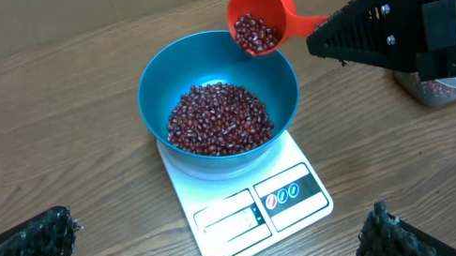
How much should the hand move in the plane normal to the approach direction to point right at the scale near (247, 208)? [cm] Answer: The sideways and vertical offset from the gripper's axis to the scale near (247, 208) is 2.7 cm right and 16.1 cm down.
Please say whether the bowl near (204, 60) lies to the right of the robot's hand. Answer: no
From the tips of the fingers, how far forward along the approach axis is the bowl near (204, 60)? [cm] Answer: Projected onto the approach axis, the distance from the fingertips to the bowl near (204, 60) comes to 30.4 cm.
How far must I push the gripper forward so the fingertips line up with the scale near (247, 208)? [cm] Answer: Along where the gripper points, the separation between its tips and the scale near (247, 208) is 18.1 cm.
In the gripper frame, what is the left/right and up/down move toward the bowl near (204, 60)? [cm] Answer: The in-plane displacement from the gripper axis to the bowl near (204, 60) amounts to 2.3 cm left and 3.3 cm down.
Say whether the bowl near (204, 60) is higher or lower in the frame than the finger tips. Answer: The bowl near (204, 60) is higher in the frame.
